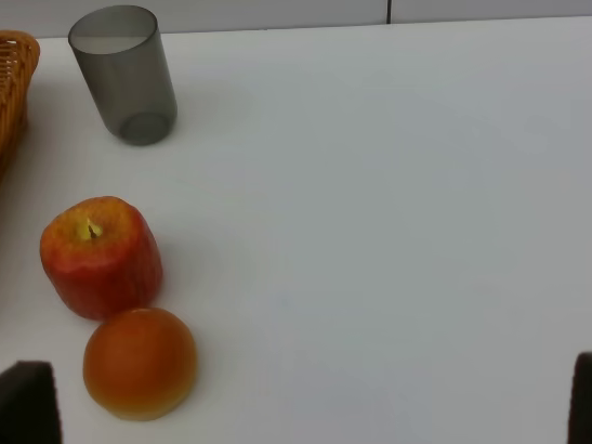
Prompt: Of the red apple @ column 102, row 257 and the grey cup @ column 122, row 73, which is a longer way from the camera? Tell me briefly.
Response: I'd go with the grey cup.

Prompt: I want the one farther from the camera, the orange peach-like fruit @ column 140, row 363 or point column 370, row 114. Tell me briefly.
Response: Point column 370, row 114 is deeper.

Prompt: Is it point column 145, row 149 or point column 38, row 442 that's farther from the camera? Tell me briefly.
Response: Point column 145, row 149 is more distant.

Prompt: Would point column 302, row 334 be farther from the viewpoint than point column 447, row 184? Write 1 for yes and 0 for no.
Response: 0

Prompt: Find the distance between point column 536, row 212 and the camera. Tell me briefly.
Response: Its depth is about 19 inches.

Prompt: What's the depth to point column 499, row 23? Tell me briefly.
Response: Approximately 25 inches.

